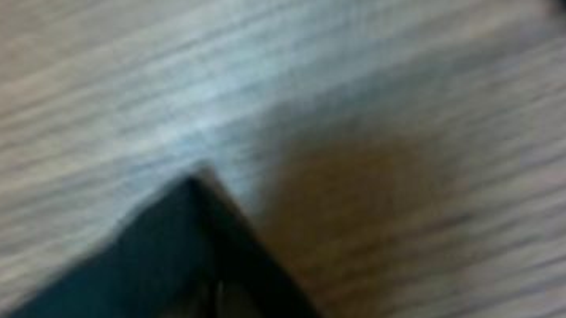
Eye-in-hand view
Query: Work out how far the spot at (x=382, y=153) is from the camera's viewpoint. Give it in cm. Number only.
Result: 12.4
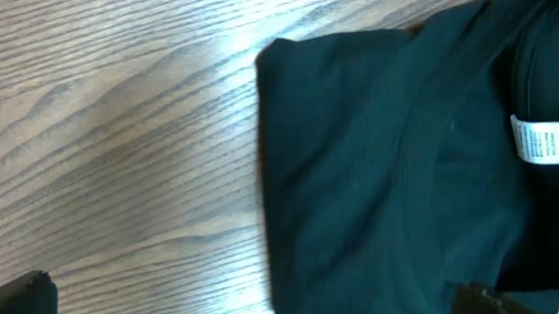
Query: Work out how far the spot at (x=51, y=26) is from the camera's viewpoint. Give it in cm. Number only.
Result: 25.4
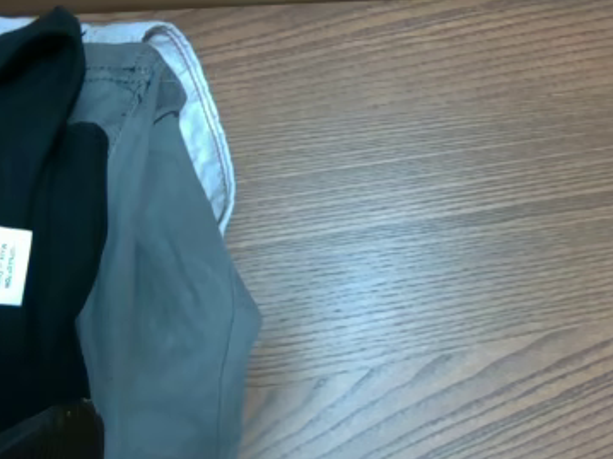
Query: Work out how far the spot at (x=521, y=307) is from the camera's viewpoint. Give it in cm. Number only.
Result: 37.0
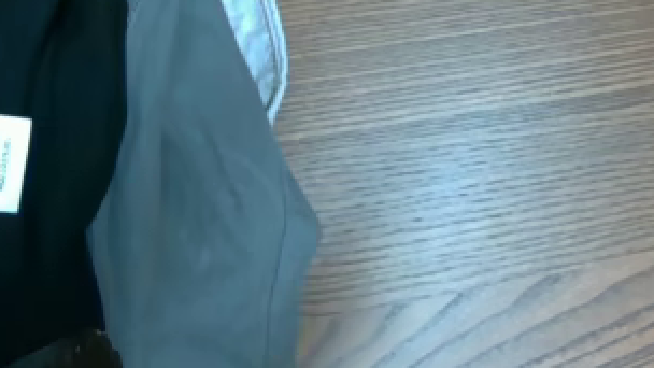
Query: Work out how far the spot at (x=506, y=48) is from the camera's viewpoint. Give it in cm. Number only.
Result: 36.6
